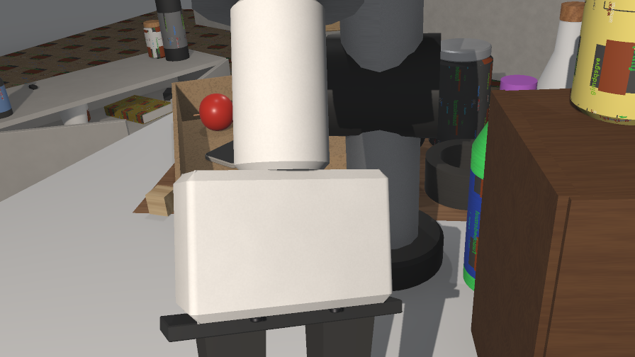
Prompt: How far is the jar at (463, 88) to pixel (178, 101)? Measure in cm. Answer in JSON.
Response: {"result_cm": 50.2}

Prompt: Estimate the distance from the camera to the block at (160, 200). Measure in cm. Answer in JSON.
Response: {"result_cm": 72.1}

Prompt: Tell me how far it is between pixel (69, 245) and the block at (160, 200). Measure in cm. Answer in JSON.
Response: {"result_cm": 11.8}

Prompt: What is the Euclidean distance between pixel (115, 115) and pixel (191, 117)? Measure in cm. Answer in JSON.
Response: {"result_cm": 83.0}

